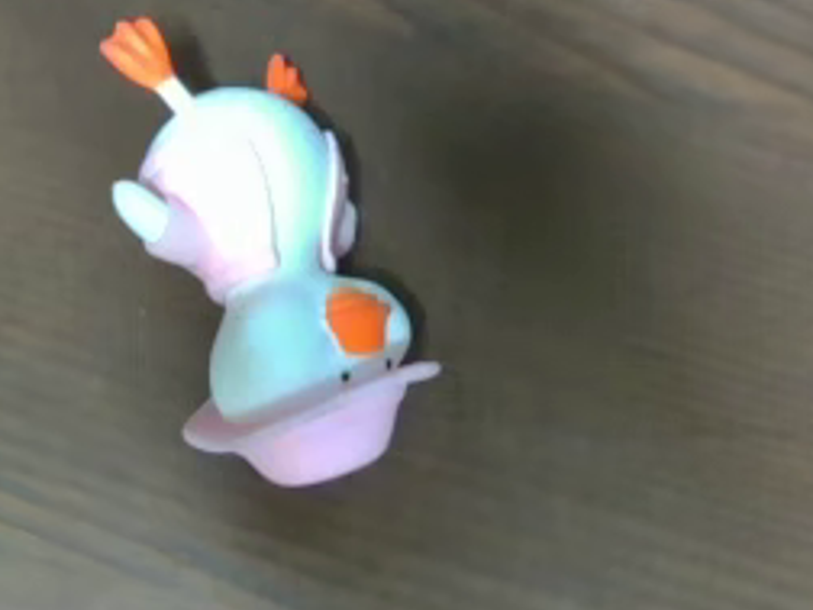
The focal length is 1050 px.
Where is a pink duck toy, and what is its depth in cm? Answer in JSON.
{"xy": [233, 208], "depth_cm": 26.0}
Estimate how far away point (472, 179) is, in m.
0.319
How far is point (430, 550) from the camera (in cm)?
29.4
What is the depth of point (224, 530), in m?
0.289
